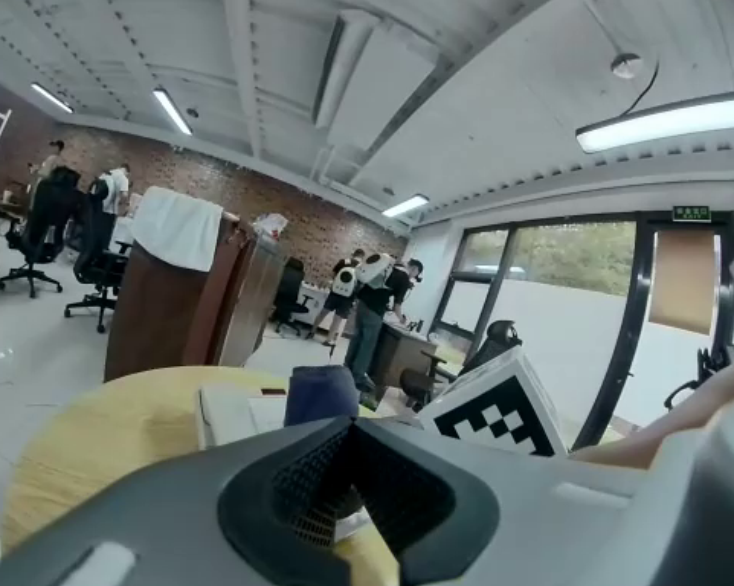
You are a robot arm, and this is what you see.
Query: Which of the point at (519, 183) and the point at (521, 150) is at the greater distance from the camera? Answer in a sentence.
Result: Seen from the camera, of the point at (519, 183) and the point at (521, 150) the further one is the point at (519, 183).
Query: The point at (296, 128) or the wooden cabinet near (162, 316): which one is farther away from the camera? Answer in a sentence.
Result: Of the point at (296, 128) and the wooden cabinet near (162, 316), the one sitting further away is the point at (296, 128).
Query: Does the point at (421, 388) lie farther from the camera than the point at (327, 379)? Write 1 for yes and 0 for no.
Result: 1
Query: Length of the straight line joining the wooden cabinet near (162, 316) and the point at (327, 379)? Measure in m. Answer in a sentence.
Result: The wooden cabinet near (162, 316) and the point at (327, 379) sit about 0.83 metres from each other.
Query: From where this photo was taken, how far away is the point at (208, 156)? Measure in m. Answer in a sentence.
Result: The estimated depth of the point at (208, 156) from the camera is 3.34 metres.
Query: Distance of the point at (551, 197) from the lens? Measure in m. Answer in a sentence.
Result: The z-distance from the camera to the point at (551, 197) is 2.15 metres.
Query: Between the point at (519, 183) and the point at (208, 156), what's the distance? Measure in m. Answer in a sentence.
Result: Going straight from the point at (519, 183) to the point at (208, 156) covers 4.94 metres.
